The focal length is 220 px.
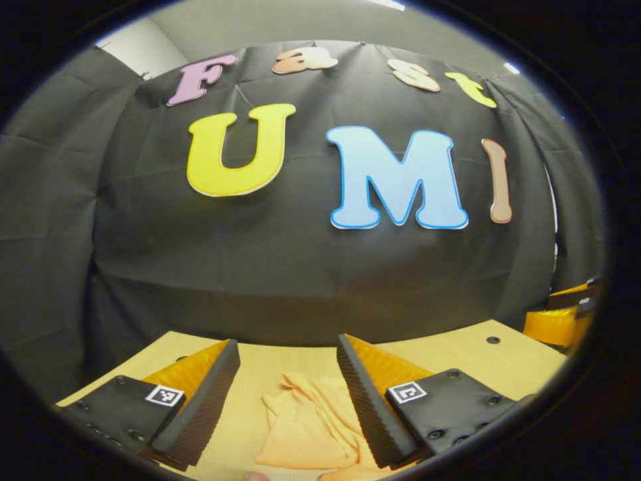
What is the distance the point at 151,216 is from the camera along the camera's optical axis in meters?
0.461

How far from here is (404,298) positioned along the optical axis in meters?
0.491

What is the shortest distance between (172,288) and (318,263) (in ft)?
1.301

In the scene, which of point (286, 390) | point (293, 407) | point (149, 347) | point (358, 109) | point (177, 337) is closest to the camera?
point (293, 407)

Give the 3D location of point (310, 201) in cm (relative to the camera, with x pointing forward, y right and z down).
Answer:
(48.7, -2.1, -10.3)

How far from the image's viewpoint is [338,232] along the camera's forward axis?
487mm

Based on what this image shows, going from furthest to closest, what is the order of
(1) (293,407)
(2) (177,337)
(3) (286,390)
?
(2) (177,337), (3) (286,390), (1) (293,407)

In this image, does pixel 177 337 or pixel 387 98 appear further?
pixel 387 98

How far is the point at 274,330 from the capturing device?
0.474 m

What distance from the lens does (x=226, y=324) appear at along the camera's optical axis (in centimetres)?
46.7

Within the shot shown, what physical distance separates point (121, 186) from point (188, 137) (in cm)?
29.9

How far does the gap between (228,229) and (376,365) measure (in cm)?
46.9

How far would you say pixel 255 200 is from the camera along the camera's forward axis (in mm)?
481

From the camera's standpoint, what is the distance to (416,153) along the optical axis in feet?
1.578

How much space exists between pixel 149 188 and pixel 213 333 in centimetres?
51.4

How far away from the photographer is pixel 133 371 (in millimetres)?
234

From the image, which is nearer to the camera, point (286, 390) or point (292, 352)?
point (286, 390)

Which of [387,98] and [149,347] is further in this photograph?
[387,98]

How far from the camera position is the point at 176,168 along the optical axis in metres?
0.473

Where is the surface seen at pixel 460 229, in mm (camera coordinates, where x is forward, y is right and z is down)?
(487, 381, -36)

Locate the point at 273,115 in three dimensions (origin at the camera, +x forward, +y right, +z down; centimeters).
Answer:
(49.3, -11.5, -40.0)

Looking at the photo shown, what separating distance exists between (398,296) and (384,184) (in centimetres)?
30.9

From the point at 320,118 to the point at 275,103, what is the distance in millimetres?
153
